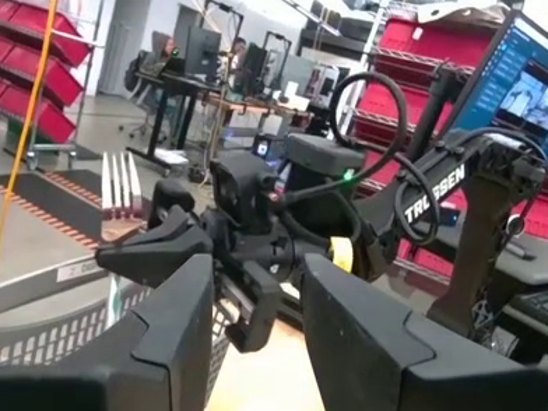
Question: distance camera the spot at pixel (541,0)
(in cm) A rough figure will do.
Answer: Roughly 386 centimeters

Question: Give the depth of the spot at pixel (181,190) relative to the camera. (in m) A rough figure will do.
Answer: Roughly 0.41 meters

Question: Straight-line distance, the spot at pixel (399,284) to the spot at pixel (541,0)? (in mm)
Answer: Roughly 2706 millimeters

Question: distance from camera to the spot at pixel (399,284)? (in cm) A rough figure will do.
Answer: Roughly 283 centimeters

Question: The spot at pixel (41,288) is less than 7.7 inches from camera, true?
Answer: No

